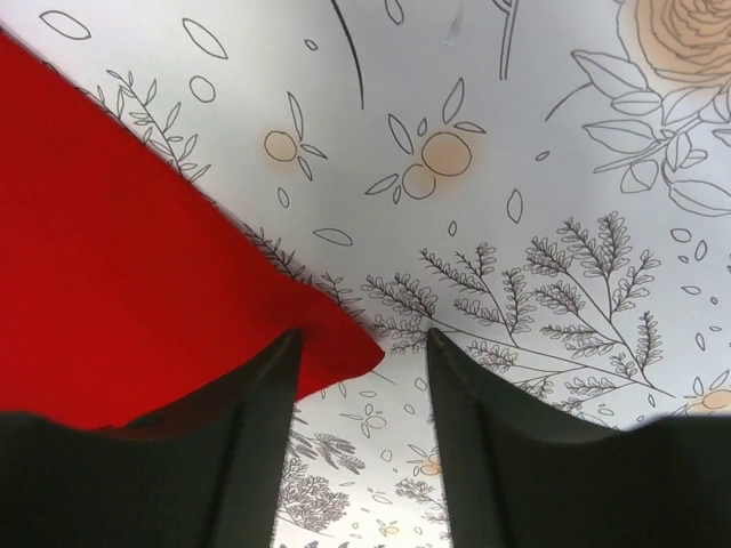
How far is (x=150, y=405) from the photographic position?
175 mm

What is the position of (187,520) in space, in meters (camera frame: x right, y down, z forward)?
(-0.025, 0.034, 0.062)

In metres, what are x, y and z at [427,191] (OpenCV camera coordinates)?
(0.017, -0.024, 0.120)

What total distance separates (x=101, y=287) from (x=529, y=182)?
13.3cm

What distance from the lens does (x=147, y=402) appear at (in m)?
0.174

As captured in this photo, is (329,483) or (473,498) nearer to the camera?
(473,498)

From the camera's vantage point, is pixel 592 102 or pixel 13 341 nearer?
pixel 592 102

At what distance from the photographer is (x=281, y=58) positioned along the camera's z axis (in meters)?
0.102

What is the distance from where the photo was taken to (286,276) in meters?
0.140

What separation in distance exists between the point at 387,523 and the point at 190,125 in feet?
0.700

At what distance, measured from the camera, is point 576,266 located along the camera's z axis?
0.131 metres

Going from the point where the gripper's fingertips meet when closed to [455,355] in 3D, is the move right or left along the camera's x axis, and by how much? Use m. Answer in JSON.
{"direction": "right", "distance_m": 0.025}

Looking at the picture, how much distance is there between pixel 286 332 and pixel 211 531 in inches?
2.80

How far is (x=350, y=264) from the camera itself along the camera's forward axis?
13.6 cm

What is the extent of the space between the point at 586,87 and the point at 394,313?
8.2 cm

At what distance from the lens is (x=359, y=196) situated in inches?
4.81

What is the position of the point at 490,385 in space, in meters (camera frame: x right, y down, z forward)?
(0.026, 0.023, 0.095)

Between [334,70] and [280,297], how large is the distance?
7.0cm

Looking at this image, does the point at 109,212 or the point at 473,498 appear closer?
the point at 473,498

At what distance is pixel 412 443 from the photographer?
18.9cm

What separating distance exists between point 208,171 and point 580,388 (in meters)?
0.145

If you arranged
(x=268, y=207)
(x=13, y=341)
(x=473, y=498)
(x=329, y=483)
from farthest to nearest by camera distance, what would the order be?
(x=329, y=483)
(x=13, y=341)
(x=268, y=207)
(x=473, y=498)

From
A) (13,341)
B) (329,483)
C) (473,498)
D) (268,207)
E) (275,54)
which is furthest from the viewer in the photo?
(329,483)

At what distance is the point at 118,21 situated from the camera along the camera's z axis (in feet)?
0.328

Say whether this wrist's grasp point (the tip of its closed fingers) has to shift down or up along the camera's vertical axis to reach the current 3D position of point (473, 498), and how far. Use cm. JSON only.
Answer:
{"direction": "down", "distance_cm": 2.1}

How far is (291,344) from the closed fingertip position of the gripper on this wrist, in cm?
2.7

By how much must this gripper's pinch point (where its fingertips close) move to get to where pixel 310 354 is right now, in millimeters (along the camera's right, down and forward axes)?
(-18, 7, 8)
